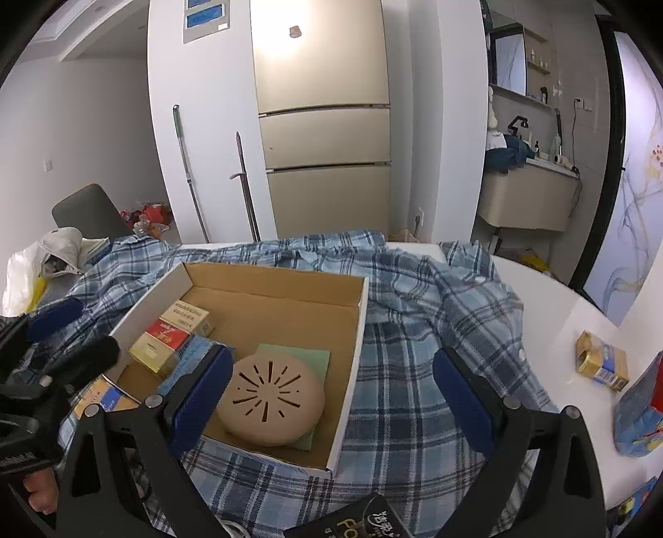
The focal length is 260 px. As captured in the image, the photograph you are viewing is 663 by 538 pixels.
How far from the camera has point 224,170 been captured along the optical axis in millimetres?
1431

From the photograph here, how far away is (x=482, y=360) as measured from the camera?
6.36 inches

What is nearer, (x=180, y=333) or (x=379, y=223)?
(x=180, y=333)

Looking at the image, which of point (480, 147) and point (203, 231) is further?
point (203, 231)

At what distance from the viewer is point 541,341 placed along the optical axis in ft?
0.67

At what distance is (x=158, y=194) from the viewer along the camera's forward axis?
2.70 m

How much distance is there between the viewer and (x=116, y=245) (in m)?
0.37

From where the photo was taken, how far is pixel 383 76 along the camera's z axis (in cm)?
73.2

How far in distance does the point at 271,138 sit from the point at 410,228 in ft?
3.49

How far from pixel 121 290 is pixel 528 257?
2.30 m

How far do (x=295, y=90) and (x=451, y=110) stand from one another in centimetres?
66.6

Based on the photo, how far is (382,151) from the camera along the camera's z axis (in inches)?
36.23

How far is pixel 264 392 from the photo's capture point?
16.5cm

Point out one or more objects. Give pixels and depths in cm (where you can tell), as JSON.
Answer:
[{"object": "blue plaid cloth", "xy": [414, 373], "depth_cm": 20.1}, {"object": "green cloth", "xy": [307, 356]}, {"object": "fridge", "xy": [323, 116], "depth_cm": 84.4}, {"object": "blue pouch", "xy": [638, 418]}, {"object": "small yellow pack", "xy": [601, 364]}, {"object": "open cardboard box", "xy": [265, 298], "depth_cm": 28.7}]

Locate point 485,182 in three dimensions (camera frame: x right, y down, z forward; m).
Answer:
(0.810, -0.493, 1.090)

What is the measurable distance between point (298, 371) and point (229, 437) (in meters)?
0.08

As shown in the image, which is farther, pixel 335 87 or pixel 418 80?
pixel 418 80

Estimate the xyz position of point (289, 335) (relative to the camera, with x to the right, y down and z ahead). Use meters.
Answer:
(-0.040, 0.058, 0.241)
